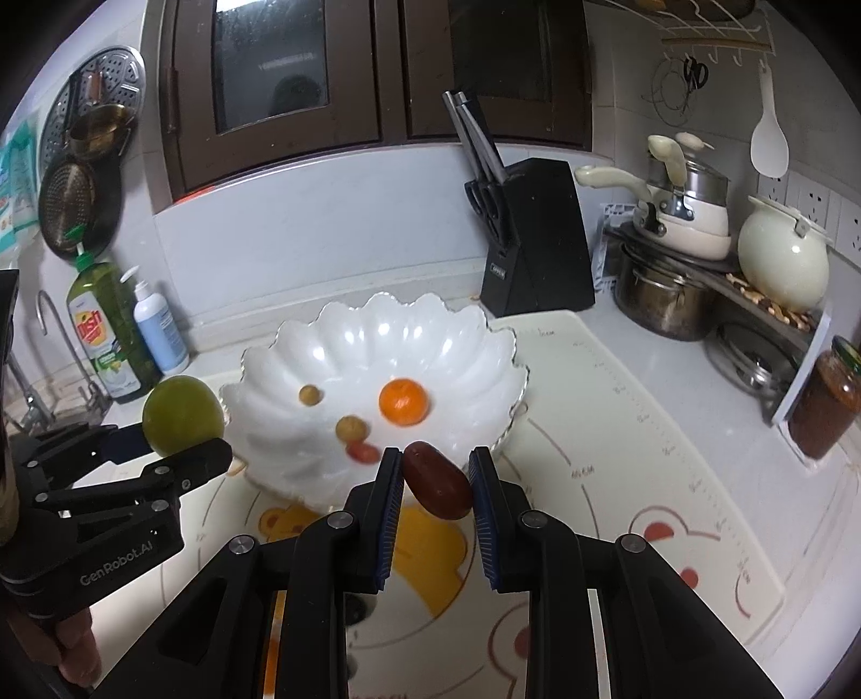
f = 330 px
3.2 centimetres of clearance, enough for the brown date at column 437, row 484?
Options: No | Yes
Answer: Yes
How far does the white scalloped bowl lie from the point of view of this shot?
Options: 38.7 centimetres | 70.6 centimetres | 128.8 centimetres | 235.0 centimetres
Answer: 38.7 centimetres
Estimate depth: the green fruit.
Options: 18.1 centimetres | 25.6 centimetres | 12.8 centimetres | 36.2 centimetres
Answer: 12.8 centimetres
